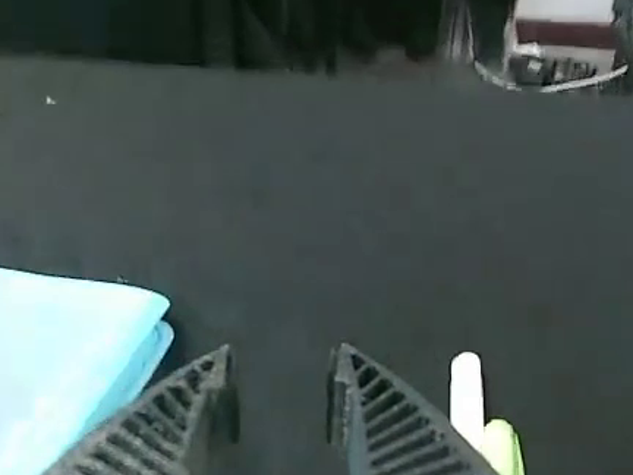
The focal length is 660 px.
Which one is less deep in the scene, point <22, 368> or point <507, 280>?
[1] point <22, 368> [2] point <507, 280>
1
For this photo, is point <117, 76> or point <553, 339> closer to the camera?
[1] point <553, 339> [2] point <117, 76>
1
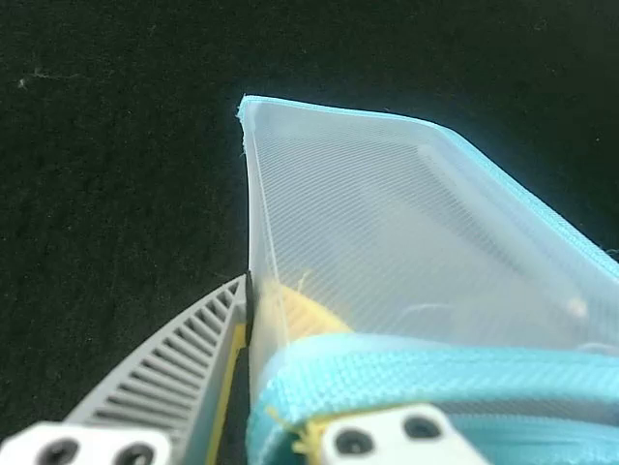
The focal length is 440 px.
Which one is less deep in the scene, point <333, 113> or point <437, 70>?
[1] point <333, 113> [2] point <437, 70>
1
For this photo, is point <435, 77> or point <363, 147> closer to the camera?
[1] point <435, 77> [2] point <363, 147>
2
